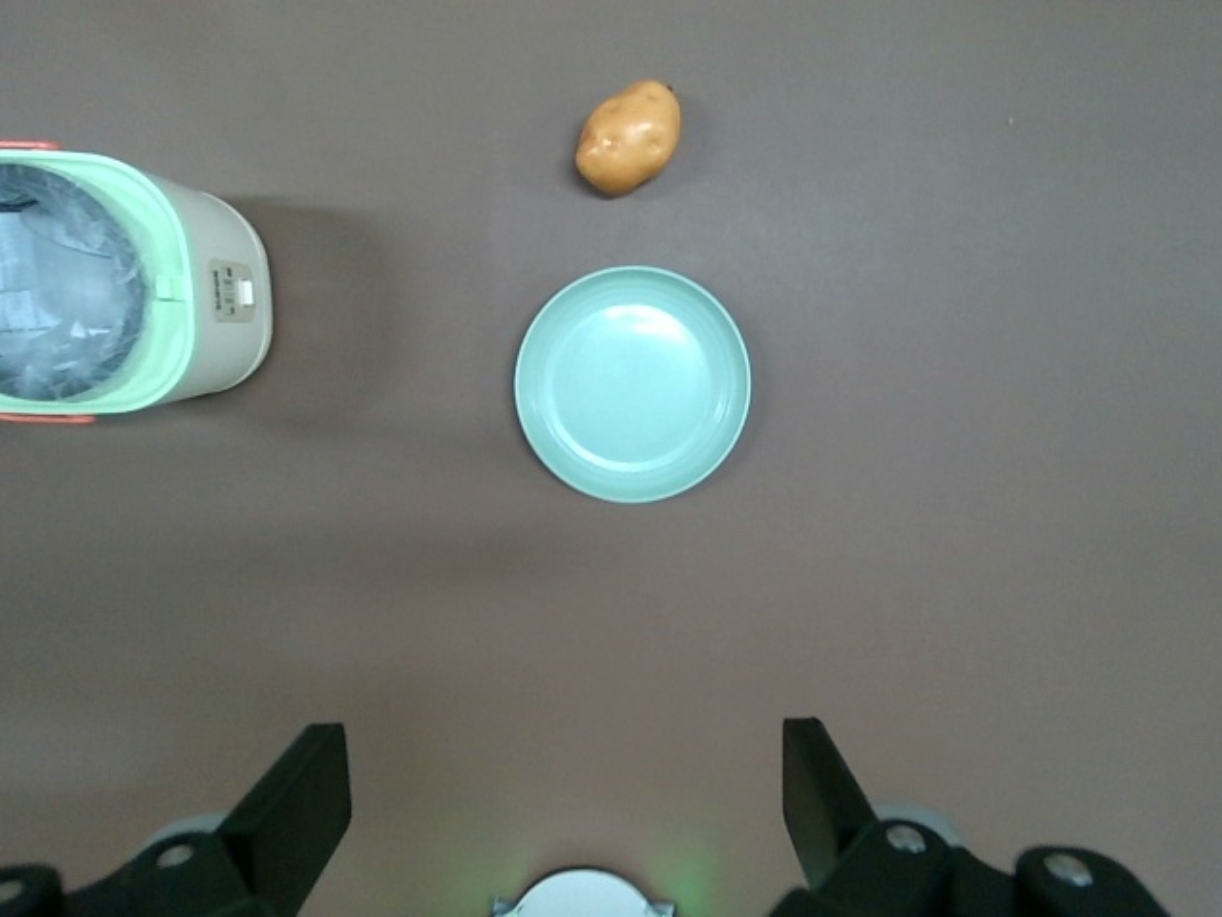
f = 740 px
To grasp the potato, the gripper must open about 9.3 centimetres.
The camera sees the plate at a depth of 63.3 centimetres.
